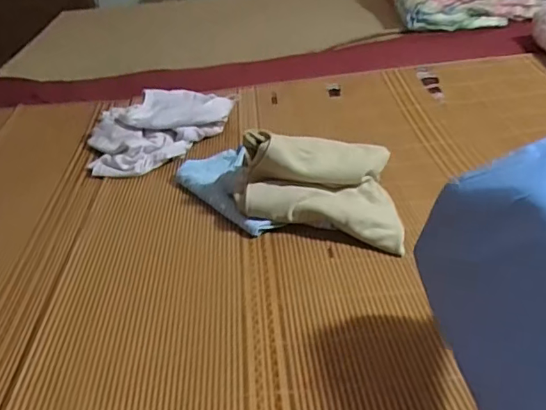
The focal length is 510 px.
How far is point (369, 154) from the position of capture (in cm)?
82.2

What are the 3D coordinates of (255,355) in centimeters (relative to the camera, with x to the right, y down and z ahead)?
(-1.9, 16.7, 56.7)

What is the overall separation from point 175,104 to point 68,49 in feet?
2.339

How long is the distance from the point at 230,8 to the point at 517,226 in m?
1.461

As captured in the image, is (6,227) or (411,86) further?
(411,86)

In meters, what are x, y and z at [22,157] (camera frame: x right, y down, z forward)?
(-0.517, -0.097, 1.025)

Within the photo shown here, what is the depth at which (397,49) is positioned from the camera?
1.452 m

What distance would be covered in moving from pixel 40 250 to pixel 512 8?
1351 millimetres

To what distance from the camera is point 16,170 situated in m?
1.000

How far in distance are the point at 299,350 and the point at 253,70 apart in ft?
3.123

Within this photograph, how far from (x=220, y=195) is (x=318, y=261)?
200mm

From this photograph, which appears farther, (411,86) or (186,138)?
(411,86)

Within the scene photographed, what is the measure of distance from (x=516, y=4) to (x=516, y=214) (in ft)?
4.021

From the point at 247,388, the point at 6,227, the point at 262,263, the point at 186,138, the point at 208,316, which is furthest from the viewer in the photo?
the point at 186,138

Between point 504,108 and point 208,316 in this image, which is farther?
point 504,108

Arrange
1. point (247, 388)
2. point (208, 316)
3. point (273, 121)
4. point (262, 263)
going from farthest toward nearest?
1. point (273, 121)
2. point (262, 263)
3. point (208, 316)
4. point (247, 388)

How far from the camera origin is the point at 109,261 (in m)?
0.718

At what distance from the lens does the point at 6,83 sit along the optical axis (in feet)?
4.287

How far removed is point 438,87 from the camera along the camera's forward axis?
116.7 cm

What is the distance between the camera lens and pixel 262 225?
748 mm

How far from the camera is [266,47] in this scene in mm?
1756

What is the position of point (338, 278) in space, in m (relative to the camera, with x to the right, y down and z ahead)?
(0.086, 0.096, 0.677)

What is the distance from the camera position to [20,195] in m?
0.942
